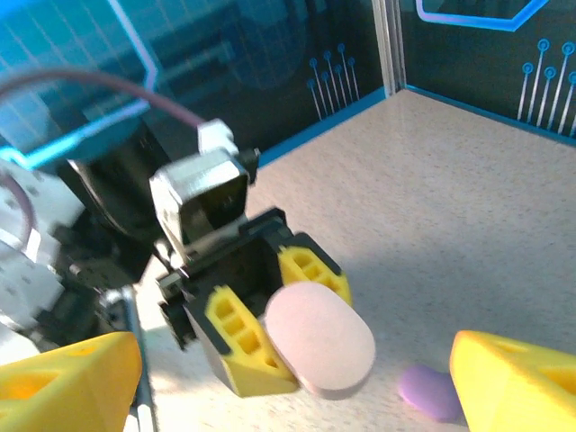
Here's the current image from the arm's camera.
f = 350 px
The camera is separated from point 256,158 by 20 cm.
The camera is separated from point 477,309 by 40 cm.
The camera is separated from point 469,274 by 44 cm.
